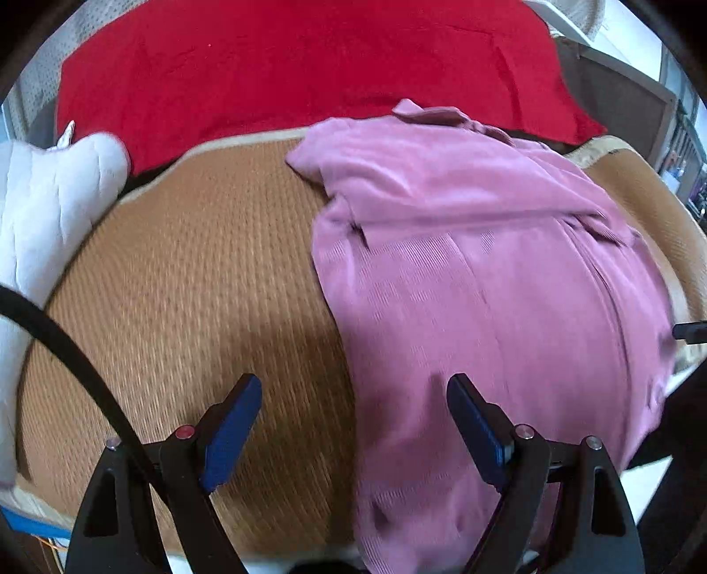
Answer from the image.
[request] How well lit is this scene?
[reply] Fairly bright and evenly lit
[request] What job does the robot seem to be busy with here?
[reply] Folding or handling a garment
[request] I want the depth gap: how far behind the surface at 535,403 is the surface at 246,274?
[reply] Roughly 5.3 centimetres
[request] Looking at this photo, is the surface at 233,258 farther from the camera than the surface at 368,465? Write 1 for yes and 0 for no.
[reply] 1
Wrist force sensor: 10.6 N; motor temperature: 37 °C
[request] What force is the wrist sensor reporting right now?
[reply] 10.6 N
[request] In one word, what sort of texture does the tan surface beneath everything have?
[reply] Woven
[request] Is the surface at 163,132 set back farther from the camera than the pink garment at 486,287? Write 1 for yes and 0 for no.
[reply] 1
